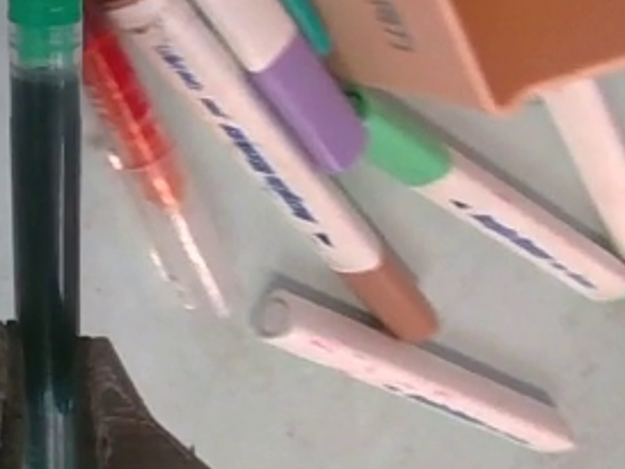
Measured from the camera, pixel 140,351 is twenty-one centimetres away.
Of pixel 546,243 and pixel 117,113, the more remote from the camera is pixel 546,243.
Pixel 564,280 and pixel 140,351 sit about thirteen centimetres from each other.
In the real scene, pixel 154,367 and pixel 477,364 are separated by ten centimetres, point to point.
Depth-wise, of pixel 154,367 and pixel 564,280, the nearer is pixel 154,367.
